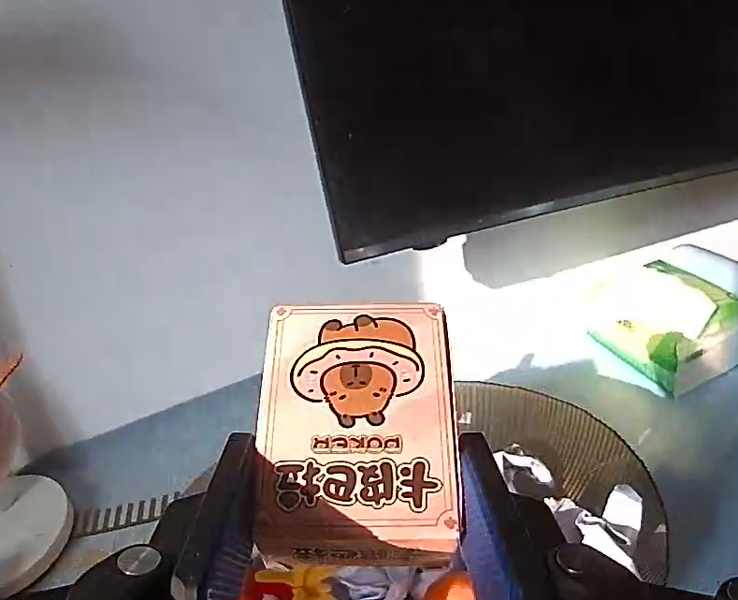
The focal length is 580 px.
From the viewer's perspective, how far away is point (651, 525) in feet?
0.763

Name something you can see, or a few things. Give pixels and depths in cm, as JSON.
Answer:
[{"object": "pink poker card box", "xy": [358, 434], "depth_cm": 11.2}, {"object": "gold ribbed bowl", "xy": [578, 434], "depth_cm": 31.3}, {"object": "tissue pack", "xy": [672, 341], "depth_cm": 41.3}]

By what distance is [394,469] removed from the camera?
0.107 meters

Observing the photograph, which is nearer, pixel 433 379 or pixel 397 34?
pixel 433 379

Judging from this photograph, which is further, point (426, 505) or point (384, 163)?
point (384, 163)

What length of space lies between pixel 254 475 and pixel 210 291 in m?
0.384

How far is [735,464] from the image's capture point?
33.9 cm

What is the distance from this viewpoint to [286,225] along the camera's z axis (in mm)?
470

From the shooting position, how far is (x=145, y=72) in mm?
400

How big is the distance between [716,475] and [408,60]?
1.146ft

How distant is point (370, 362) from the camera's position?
4.79 inches

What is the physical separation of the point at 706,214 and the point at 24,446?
2.515 feet

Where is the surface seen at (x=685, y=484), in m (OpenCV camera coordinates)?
(0.218, 0.126, 0.340)

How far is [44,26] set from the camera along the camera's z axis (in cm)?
36.4

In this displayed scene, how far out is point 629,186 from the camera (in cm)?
41.2

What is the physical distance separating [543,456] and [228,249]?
29.3cm

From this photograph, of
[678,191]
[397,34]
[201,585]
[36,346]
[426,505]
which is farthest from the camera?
[678,191]

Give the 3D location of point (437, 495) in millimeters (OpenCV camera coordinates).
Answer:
(13, 37, 103)
